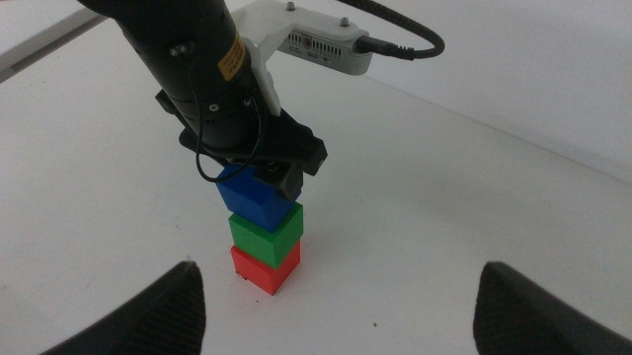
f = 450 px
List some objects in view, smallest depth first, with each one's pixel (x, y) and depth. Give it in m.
- green cube: [271, 248], 0.398 m
- red cube: [263, 276], 0.440 m

